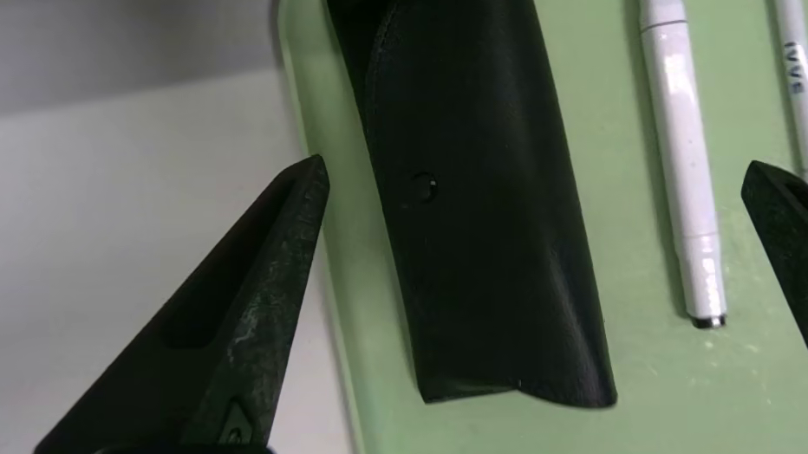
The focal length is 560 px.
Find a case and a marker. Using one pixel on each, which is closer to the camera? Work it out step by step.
Case: at (467, 164), depth: about 18.0 cm
Marker: at (675, 120), depth: about 20.9 cm
Compare the depths: 18.0 < 20.9
Closer: case
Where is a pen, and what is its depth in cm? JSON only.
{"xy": [796, 61], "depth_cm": 21.7}
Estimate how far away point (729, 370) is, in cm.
22.4
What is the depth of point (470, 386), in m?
0.186
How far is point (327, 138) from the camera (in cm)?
21.4
